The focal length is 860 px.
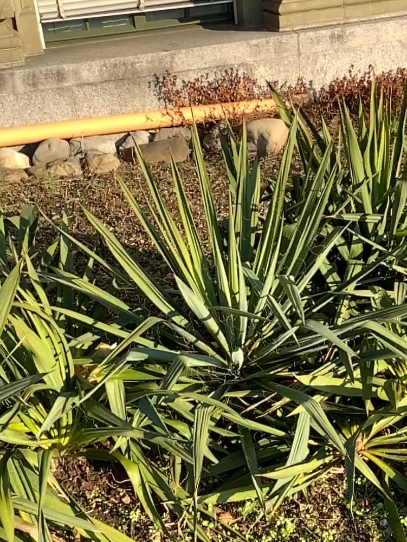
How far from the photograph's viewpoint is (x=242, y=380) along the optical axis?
2.33m

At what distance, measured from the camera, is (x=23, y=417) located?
6.63 ft

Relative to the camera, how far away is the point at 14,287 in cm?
209

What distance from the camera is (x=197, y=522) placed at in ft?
6.87

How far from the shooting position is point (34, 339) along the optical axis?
2047 millimetres

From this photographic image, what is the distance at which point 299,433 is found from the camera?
2074 millimetres

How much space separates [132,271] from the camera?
6.83 feet

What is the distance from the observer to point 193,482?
2.16 meters

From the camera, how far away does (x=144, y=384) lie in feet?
7.09
